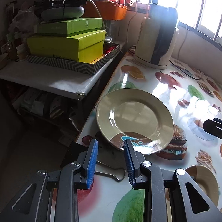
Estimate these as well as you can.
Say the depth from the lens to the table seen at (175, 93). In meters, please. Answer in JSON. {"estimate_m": 0.29}
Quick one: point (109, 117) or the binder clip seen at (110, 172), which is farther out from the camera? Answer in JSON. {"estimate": "point (109, 117)"}
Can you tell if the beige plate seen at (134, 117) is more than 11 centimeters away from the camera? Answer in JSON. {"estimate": true}
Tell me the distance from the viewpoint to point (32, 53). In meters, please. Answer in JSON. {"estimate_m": 0.33}
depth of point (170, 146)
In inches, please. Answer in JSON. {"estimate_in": 7}
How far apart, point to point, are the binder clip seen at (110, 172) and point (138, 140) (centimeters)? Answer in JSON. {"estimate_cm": 7}
